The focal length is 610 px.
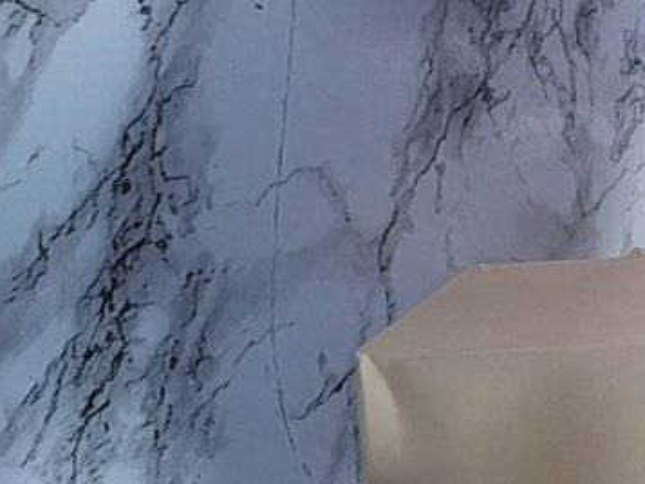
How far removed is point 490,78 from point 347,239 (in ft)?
0.259

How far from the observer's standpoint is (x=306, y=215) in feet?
0.544

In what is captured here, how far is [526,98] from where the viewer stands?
0.207 metres

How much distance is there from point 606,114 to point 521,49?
5.6 cm

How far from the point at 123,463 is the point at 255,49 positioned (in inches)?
4.43

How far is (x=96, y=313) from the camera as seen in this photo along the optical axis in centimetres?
13.9

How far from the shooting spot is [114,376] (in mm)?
141

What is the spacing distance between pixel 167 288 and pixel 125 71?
2.14 inches

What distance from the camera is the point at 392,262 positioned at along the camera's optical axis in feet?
0.590

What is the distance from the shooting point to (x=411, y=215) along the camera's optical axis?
18.3 cm

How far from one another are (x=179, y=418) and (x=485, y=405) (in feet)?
0.281

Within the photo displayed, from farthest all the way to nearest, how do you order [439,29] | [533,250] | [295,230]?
[533,250] > [439,29] > [295,230]

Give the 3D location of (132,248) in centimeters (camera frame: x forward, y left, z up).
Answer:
(14.3, 4.6, -0.2)

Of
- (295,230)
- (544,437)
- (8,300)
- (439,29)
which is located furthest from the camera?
(439,29)

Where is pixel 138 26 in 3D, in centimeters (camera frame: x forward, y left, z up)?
(14.1, 4.6, 5.3)

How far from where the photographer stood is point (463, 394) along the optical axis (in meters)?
0.095

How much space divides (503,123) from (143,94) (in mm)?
122

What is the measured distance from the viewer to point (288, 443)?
6.48 inches

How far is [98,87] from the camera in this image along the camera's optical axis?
13.7cm

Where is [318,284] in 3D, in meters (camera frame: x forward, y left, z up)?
(0.168, 0.001, -0.012)

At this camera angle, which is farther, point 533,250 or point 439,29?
point 533,250

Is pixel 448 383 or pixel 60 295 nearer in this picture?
pixel 448 383

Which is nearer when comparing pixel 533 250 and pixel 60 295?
pixel 60 295
